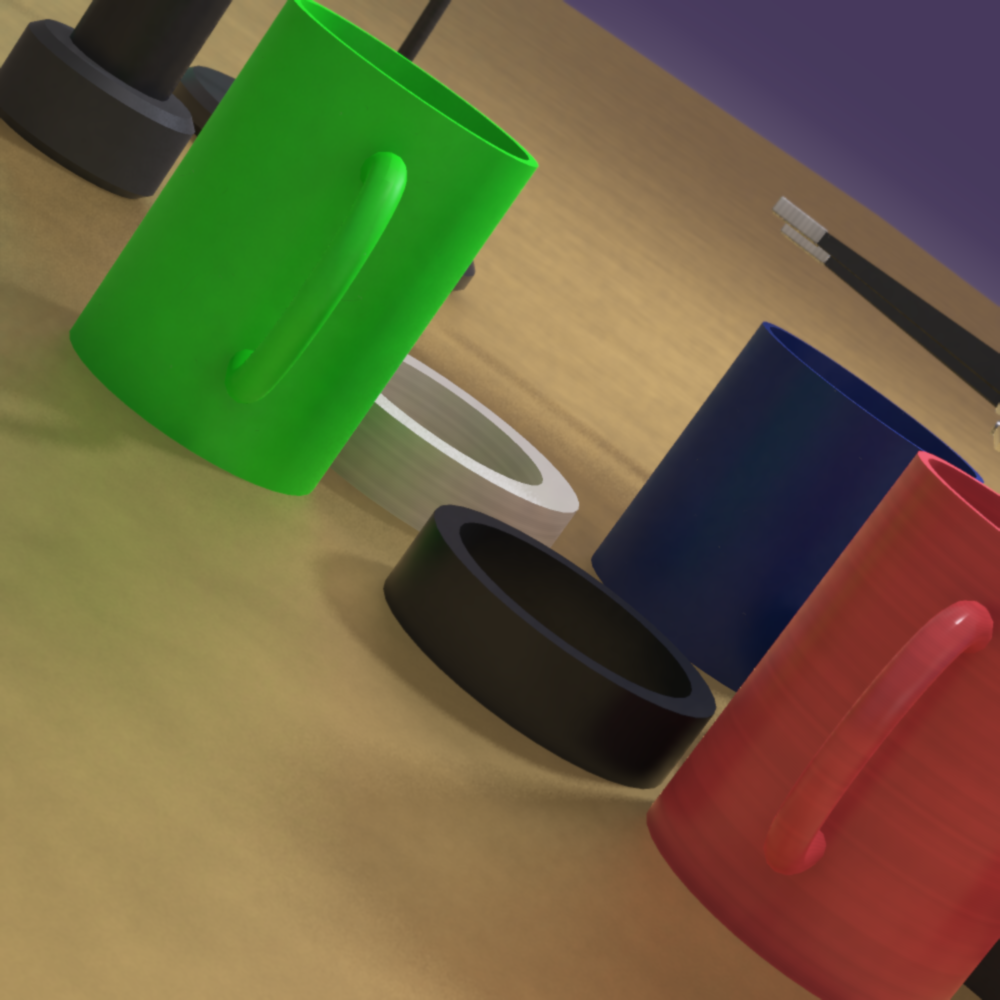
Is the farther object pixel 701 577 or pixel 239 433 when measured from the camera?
pixel 701 577

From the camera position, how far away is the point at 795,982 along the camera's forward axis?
1.906 ft

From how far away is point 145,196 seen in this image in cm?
88.3

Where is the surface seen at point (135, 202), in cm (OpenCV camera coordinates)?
(-13.1, -10.7, 88.3)

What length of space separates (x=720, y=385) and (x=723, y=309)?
106.1 cm

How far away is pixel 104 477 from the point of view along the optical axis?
588mm

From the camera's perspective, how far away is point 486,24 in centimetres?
318.4

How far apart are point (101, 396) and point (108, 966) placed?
28.6cm

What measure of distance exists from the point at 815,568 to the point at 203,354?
23.7 cm

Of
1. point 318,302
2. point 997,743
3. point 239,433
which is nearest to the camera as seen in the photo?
point 997,743

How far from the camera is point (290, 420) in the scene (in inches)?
25.87

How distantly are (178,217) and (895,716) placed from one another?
240 millimetres

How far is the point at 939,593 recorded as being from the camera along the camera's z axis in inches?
22.42

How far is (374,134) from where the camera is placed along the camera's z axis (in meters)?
0.632

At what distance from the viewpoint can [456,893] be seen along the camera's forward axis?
49.7 centimetres

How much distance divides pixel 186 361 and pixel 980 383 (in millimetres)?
505

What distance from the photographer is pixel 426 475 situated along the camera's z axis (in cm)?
72.3

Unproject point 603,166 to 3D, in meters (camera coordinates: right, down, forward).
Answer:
(0.099, -0.319, 2.351)

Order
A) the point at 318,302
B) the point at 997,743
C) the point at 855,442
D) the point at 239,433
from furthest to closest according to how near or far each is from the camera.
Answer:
the point at 855,442 > the point at 239,433 > the point at 318,302 > the point at 997,743

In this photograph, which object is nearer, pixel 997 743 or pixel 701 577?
pixel 997 743

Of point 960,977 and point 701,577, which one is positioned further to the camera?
point 701,577

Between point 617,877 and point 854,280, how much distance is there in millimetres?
551

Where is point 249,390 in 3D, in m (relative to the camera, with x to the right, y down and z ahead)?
(-0.063, -0.028, 0.622)
